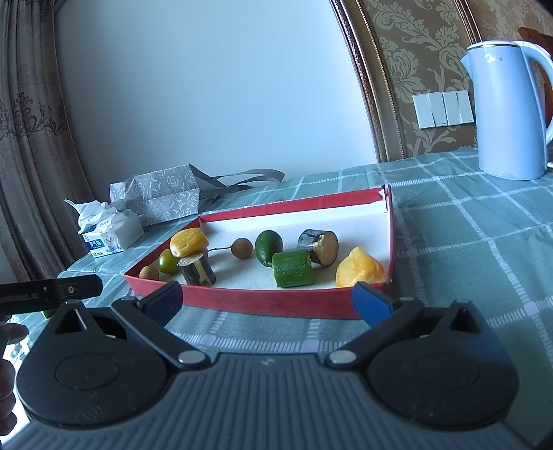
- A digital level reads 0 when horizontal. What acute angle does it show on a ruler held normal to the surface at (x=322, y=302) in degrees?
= 8
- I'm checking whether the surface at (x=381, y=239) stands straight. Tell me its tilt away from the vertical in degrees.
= 88
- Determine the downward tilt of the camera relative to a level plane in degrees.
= 22
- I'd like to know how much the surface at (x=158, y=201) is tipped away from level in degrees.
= 66
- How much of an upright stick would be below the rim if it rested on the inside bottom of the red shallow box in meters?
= 0.033
